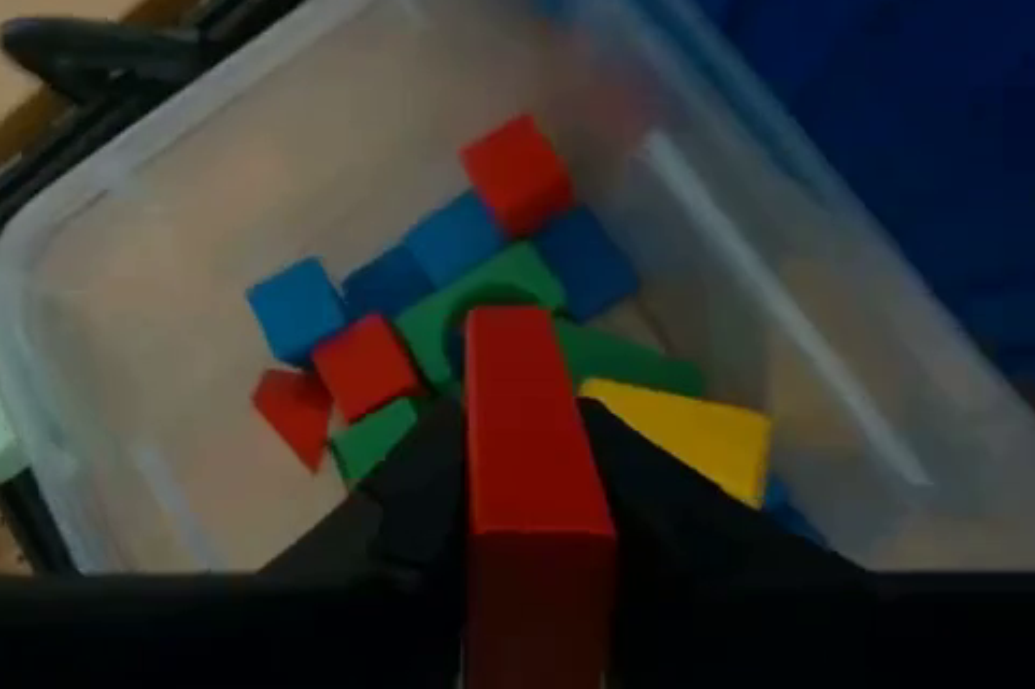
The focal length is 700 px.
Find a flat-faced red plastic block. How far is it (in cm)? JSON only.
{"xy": [362, 362], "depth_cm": 24.9}
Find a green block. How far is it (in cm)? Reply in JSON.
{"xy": [511, 280], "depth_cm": 26.4}
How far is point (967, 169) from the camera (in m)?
0.174
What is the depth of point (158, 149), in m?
0.175
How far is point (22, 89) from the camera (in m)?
0.366
